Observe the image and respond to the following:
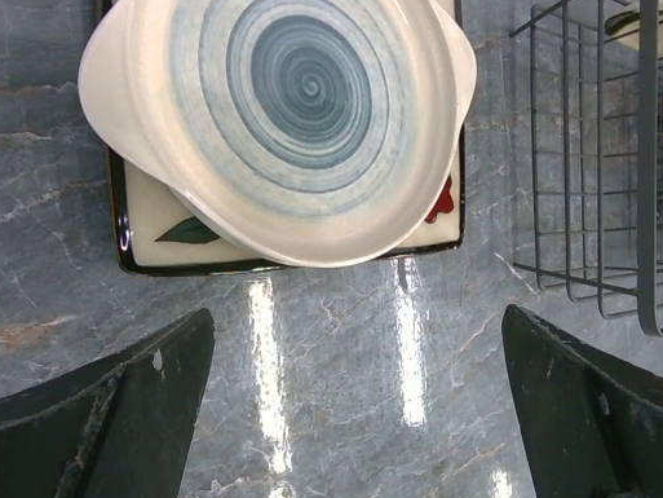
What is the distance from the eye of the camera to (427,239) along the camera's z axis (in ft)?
1.041

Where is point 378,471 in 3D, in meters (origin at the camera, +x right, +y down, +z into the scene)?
(0.030, 0.143, 0.321)

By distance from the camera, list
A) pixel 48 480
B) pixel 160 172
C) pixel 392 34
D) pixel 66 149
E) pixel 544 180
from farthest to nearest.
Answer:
pixel 544 180 → pixel 392 34 → pixel 66 149 → pixel 160 172 → pixel 48 480

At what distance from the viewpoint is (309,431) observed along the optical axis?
29.4cm

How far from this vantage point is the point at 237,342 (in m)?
0.270

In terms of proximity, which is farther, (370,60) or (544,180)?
(544,180)

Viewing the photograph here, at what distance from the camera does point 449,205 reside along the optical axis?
324mm

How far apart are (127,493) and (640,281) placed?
288mm

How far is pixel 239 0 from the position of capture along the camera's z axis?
0.242 m

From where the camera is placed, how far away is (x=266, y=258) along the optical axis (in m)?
0.238

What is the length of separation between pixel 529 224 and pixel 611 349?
0.176 metres

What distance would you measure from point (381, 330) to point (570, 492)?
222 mm

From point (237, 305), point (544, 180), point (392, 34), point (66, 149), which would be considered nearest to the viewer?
point (66, 149)

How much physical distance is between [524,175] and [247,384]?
0.263 metres

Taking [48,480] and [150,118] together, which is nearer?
[48,480]

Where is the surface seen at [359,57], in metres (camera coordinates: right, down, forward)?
(0.016, -0.105, 0.280)

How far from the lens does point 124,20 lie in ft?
0.648

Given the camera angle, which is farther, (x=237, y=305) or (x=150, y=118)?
(x=237, y=305)

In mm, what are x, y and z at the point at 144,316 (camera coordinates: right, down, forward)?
(-89, 32, 246)

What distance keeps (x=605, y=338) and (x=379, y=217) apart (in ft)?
1.010

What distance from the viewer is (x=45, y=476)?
2.88 inches

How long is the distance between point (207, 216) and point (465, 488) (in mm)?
284

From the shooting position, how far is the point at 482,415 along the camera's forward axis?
371mm
